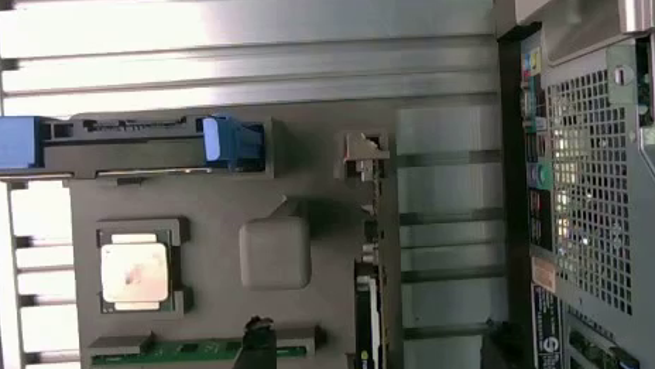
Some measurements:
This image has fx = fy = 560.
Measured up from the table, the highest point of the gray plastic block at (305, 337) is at 3.1 cm.
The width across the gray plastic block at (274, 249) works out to 2.8 cm.
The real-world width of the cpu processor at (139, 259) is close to 4.8 cm.
